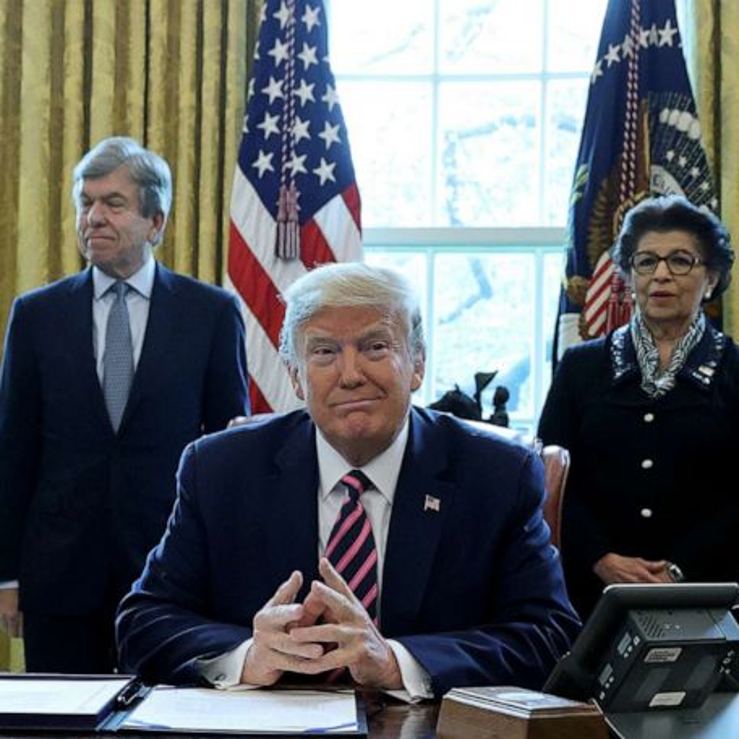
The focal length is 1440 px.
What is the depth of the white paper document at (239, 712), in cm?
179.5
